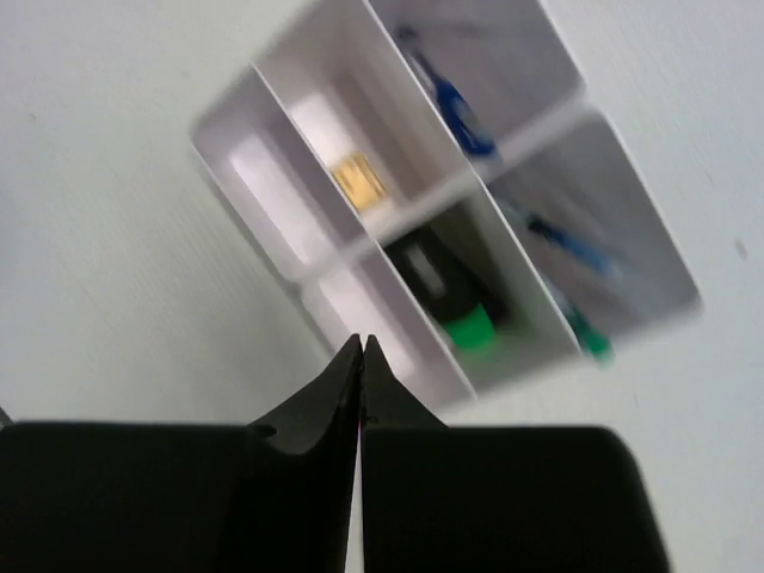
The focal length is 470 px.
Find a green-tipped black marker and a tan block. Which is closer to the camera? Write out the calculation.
Green-tipped black marker: at (454, 302), depth ≈ 25.5 cm
Tan block: at (359, 182), depth ≈ 29.3 cm
Comparison: 25.5 < 29.3
Closer: green-tipped black marker
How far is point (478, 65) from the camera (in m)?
0.271
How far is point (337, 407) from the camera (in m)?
0.090
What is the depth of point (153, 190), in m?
0.297
